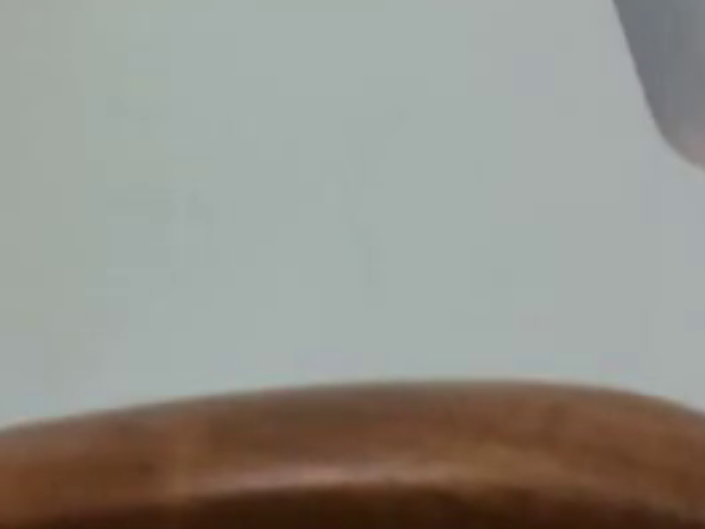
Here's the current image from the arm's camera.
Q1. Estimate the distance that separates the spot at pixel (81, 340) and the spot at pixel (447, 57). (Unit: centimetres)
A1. 16.7 cm

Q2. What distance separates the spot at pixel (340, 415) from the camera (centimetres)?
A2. 10.8 cm

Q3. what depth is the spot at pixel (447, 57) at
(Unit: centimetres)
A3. 53.3 cm

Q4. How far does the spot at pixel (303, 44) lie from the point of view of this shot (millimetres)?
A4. 488 mm

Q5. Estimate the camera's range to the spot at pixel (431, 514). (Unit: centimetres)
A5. 10.5 cm

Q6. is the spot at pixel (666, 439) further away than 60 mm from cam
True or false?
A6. True

